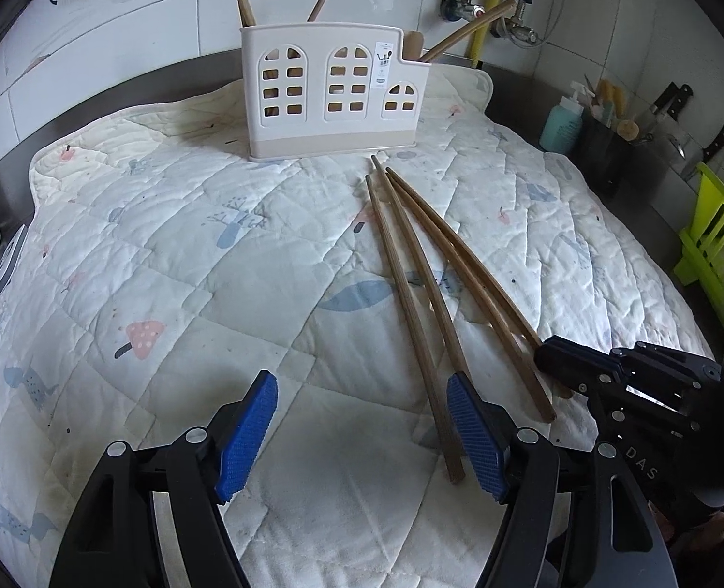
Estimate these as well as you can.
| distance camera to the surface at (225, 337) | 5.9 in. |
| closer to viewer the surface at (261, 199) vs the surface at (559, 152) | The surface at (261, 199). |
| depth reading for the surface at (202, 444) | 2.7 in. |
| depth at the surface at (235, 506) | 3.8 in. |
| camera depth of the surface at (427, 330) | 6.5 in. |
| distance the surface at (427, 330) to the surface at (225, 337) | 4.4 in. |
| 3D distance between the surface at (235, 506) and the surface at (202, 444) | 2.3 in. |
